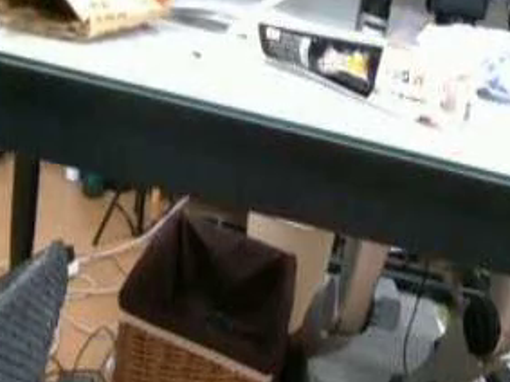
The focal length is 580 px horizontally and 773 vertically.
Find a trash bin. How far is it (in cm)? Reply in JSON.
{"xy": [208, 294], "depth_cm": 145.8}
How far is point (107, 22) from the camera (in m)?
0.392
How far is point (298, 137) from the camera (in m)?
0.313
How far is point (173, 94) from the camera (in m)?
0.313
